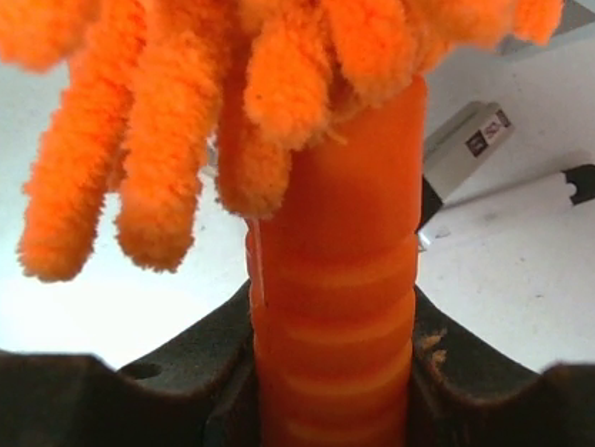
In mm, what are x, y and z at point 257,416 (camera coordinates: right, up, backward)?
(-6, -30, -89)

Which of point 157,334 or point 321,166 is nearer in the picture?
point 321,166

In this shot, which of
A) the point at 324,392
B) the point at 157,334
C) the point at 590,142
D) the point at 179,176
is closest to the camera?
the point at 179,176

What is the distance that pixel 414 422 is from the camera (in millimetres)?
83

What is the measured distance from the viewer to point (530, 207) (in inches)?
15.88

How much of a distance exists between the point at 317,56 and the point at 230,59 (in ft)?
0.035

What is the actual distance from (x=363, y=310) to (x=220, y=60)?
39 millimetres

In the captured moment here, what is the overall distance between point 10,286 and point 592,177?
1.340ft

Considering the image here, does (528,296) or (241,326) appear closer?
(241,326)

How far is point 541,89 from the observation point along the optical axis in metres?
0.409

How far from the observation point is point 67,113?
0.065 m

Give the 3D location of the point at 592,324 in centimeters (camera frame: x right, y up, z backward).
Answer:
(23.6, -8.1, -43.4)

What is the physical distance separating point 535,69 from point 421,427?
0.396m

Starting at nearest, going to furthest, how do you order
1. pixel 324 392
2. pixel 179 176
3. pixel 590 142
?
1. pixel 179 176
2. pixel 324 392
3. pixel 590 142

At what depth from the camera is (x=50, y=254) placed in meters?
0.062

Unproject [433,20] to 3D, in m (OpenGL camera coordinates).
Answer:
(0.013, 0.020, -0.054)

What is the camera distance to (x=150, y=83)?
6.1 cm

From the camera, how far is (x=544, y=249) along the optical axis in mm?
422

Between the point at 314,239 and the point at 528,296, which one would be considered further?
the point at 528,296

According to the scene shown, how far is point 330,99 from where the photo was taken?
0.061 m

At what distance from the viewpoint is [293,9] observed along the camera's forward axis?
5.8 cm

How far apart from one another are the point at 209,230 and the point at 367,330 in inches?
12.34

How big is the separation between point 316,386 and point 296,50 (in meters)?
0.049
